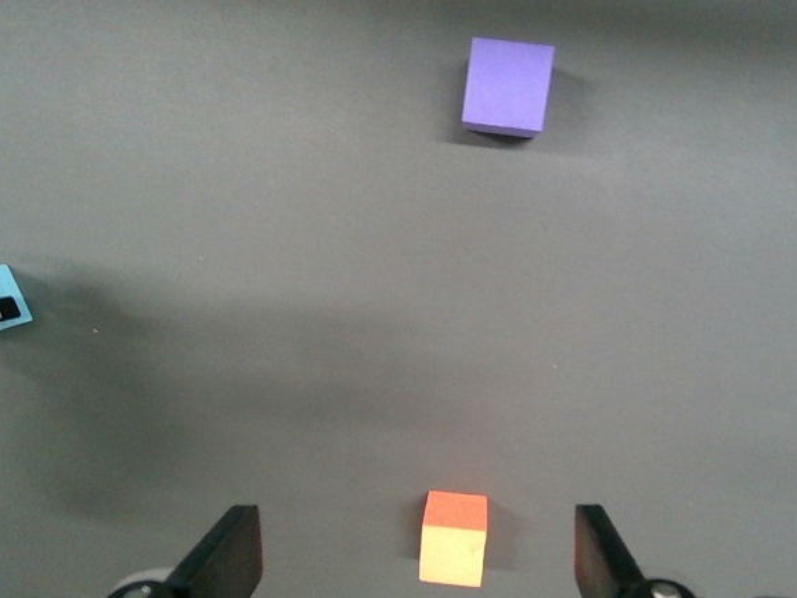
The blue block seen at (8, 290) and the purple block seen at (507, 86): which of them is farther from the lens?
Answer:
the blue block
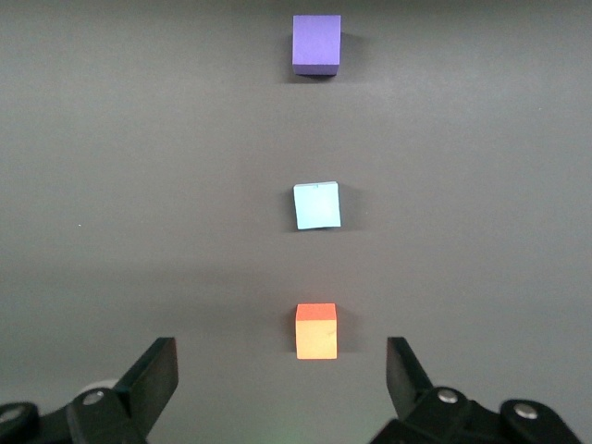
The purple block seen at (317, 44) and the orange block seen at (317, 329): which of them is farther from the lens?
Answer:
the orange block
